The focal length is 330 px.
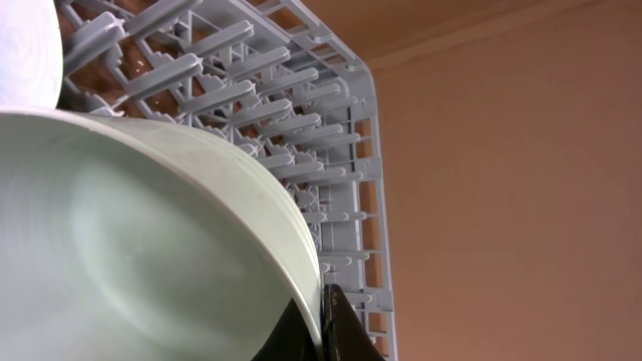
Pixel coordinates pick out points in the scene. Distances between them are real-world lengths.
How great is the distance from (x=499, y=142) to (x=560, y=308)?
0.290m

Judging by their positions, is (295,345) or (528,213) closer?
(295,345)

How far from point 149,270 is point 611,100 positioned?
667 millimetres

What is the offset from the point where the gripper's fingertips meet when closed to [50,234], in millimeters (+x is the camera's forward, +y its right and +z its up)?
(18, -93, 16)

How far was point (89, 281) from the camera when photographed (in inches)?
4.84

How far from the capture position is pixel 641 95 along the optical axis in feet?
1.601

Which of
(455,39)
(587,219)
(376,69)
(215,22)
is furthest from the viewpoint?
(376,69)

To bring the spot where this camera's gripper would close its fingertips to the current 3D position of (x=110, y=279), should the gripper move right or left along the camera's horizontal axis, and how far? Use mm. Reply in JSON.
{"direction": "left", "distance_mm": 81}

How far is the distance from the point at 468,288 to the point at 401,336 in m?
0.168

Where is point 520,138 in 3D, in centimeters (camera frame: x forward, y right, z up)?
(56.6, 35.4, 7.1)

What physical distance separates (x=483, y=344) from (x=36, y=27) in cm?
70.4

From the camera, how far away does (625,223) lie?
19.26 inches

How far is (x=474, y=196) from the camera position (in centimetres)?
59.9

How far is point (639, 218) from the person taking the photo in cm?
48.2

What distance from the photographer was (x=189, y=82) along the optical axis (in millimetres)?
302

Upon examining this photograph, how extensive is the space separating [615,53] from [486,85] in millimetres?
182

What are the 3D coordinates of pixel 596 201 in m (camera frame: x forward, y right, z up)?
(0.509, 0.440, -0.034)

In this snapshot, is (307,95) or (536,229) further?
(536,229)

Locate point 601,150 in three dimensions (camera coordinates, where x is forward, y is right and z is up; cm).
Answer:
(50.8, 44.7, 4.5)

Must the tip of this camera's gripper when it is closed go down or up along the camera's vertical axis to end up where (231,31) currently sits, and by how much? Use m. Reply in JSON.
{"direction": "up", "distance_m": 0.161}

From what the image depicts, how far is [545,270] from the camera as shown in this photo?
53.7cm

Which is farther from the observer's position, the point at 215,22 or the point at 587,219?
the point at 587,219

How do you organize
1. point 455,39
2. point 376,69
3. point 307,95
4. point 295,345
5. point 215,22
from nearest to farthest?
point 295,345 → point 215,22 → point 307,95 → point 455,39 → point 376,69

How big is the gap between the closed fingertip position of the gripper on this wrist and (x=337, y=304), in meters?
0.019

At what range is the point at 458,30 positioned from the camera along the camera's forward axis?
0.617 metres

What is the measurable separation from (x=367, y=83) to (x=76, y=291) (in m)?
0.449

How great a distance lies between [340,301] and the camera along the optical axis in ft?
0.260
